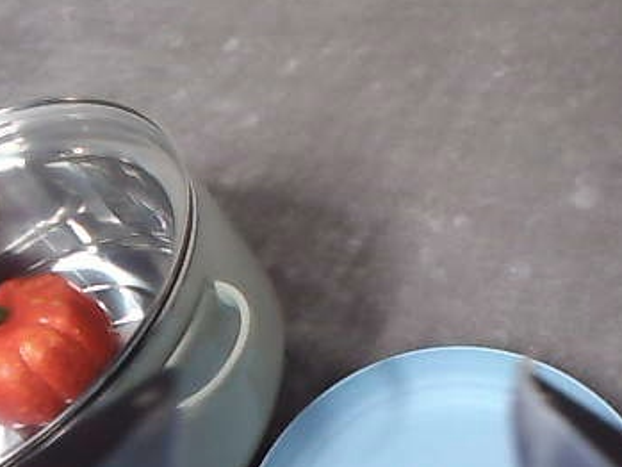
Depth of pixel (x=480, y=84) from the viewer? 57.9 centimeters
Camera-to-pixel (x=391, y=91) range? 60.9 centimeters
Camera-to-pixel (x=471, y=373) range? 41.3 centimeters
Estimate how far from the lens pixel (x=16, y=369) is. 40.3 centimeters
